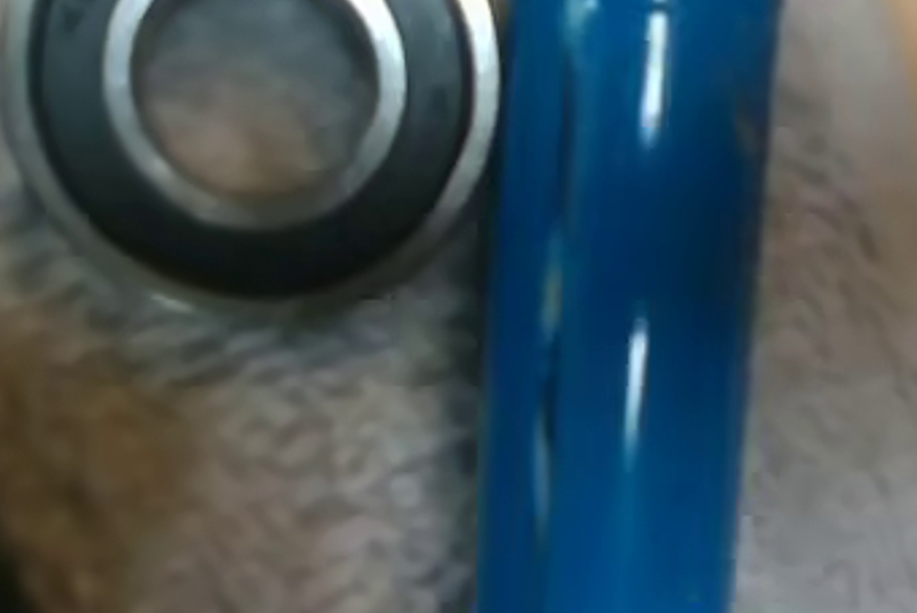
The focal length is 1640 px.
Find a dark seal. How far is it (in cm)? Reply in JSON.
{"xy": [71, 76], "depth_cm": 10.0}
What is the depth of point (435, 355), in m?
0.109
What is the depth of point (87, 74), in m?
0.100
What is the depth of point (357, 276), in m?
0.104
